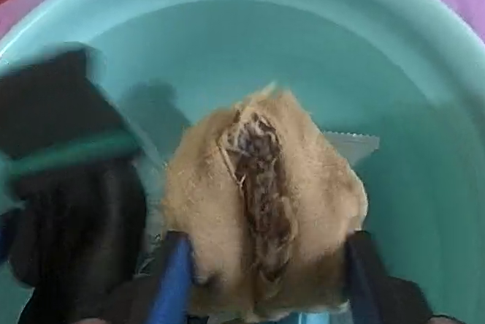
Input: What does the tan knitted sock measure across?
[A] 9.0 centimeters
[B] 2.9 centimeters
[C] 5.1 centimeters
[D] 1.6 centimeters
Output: [C] 5.1 centimeters
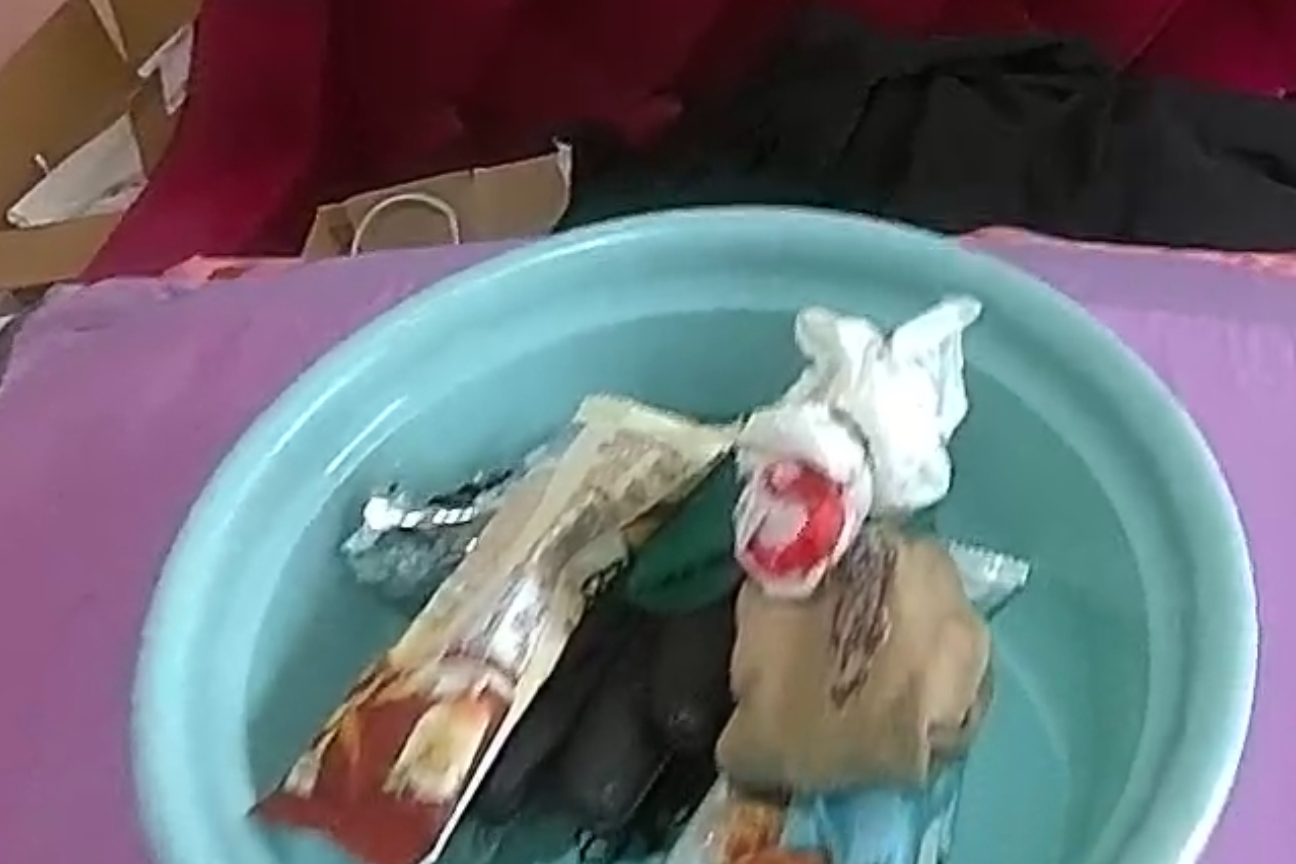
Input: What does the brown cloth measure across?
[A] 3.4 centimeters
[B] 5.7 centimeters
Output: [B] 5.7 centimeters
